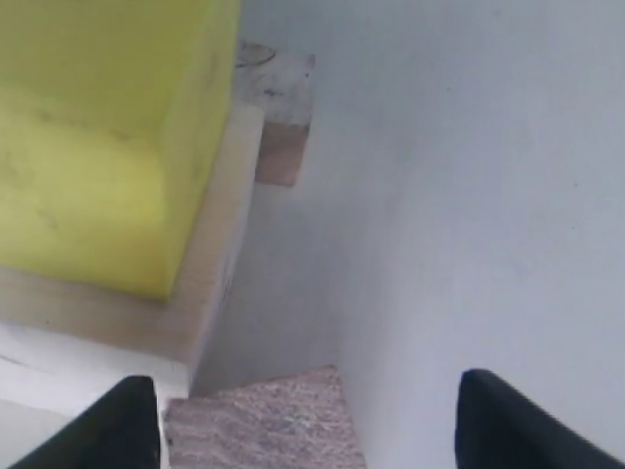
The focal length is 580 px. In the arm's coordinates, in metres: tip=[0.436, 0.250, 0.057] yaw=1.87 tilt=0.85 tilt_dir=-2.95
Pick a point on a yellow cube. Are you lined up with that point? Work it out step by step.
Yellow cube: pixel (77, 108)
Going straight down, the gripper lands at: (285, 446)
Offset right in the image ≈ -0.041 m
Offset up in the image ≈ 0.029 m
Image right, in the arm's axes = (cos(yaw), sin(yaw)) = (cos(1.87), sin(1.87)) = (-0.295, 0.956)
Image up, in the arm's axes = (-sin(yaw), cos(yaw)) = (-0.956, -0.295)
Move = offset right × image right + offset up × image up = -0.041 × (-0.295, 0.956) + 0.029 × (-0.956, -0.295) = (-0.016, -0.048) m
Goal = tip + move = (0.436, 0.250) + (-0.016, -0.048) = (0.420, 0.202) m
Distance to move = √((-0.016)² + (-0.048)²) = 0.051 m
Lined up (within 0.02 m)? 0.051 ≥ 0.02, so no
